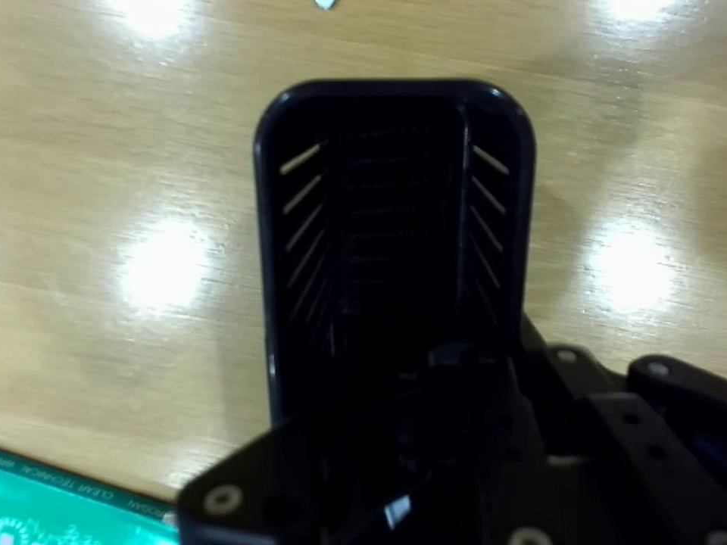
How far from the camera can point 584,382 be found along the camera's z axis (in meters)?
0.12

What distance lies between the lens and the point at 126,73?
0.28m

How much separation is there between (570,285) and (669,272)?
0.05 metres

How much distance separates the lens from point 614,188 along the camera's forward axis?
0.887 ft

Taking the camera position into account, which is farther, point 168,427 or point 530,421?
point 168,427

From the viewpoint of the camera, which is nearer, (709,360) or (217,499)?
(217,499)

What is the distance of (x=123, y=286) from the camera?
0.988 feet

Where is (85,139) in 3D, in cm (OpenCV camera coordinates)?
(-14.0, -6.7, 28.8)

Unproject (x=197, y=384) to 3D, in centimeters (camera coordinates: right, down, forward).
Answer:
(-9.1, 6.1, 30.8)

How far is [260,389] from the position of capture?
306 mm

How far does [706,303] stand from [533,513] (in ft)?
0.84

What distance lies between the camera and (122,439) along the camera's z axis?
0.32 meters

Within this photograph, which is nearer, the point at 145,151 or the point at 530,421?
the point at 530,421

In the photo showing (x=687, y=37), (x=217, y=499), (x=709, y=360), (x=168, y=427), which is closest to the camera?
(x=217, y=499)

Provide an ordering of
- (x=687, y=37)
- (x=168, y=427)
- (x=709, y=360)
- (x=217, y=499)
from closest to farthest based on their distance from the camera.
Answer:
(x=217, y=499)
(x=687, y=37)
(x=709, y=360)
(x=168, y=427)

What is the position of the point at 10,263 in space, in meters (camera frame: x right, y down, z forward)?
(-0.187, -0.005, 0.304)

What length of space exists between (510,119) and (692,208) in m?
0.19

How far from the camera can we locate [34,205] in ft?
0.97

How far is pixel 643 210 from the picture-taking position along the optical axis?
0.890ft

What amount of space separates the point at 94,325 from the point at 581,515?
0.939 ft

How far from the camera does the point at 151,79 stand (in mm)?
280

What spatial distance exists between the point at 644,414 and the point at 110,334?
28.1 cm
